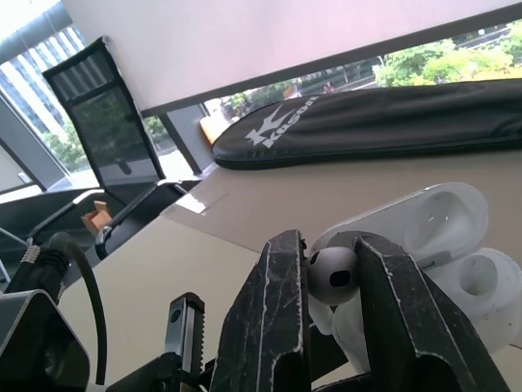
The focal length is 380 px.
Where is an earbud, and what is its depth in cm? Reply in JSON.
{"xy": [332, 270], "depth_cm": 9.3}
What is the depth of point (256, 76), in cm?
100.4
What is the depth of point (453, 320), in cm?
6.5
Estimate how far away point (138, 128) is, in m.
1.315
